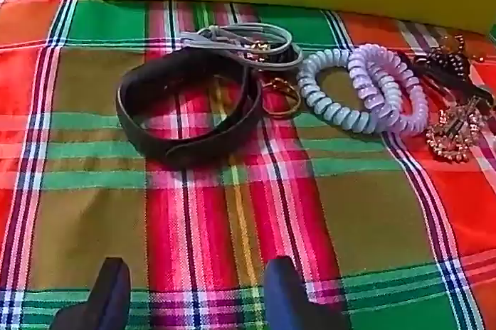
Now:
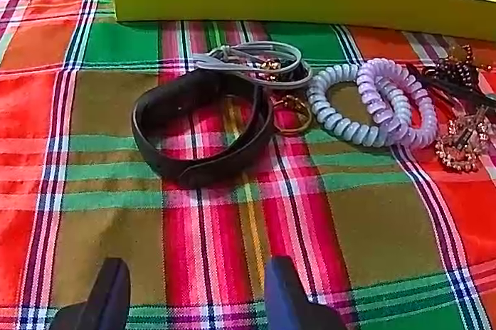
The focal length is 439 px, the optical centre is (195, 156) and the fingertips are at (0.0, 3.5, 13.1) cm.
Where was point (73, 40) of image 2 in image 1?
[58, 17]
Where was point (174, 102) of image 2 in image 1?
[160, 81]
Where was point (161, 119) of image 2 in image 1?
[146, 98]
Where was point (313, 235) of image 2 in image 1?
[301, 221]
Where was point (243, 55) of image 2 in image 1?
[231, 35]
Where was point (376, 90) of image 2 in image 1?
[367, 75]
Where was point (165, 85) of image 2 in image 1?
[151, 64]
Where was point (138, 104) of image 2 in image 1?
[123, 82]
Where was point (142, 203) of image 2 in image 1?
[125, 183]
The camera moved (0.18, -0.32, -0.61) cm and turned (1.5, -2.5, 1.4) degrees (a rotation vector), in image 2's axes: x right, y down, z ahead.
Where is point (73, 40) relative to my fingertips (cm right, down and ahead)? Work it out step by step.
In image 1: (58, 17)
Lens distortion: too large to triangulate
Depth: about 24.8 cm
Right of the camera: about -7.2 cm
Down from the camera: about -6.9 cm
Offset = (right, down, depth) - fingertips = (-7.2, -6.9, 24.8) - (0.0, 3.5, 13.1) = (-7.2, -10.4, 11.7) cm
Between the fingers? no
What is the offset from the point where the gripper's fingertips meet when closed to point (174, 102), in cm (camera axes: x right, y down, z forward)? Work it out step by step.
In image 1: (160, 81)
Lens distortion: small
Without the rotation = (160, 81) rotated by (-1.5, 2.5, -1.4) degrees = (178, 94)
Shift in y = 94 - 102 = -8 px, too small to triangulate
Depth: about 19.9 cm
Right of the camera = (x - centre x) * depth / focal length = (174 - 195) * 19.9 / 439 = -1.0 cm
Down from the camera = (y - centre y) * depth / focal length = (102 - 156) * 19.9 / 439 = -2.4 cm
Offset = (right, down, depth) - fingertips = (-1.0, -2.4, 19.9) - (0.0, 3.5, 13.1) = (-1.0, -5.9, 6.8) cm
Between the fingers? no
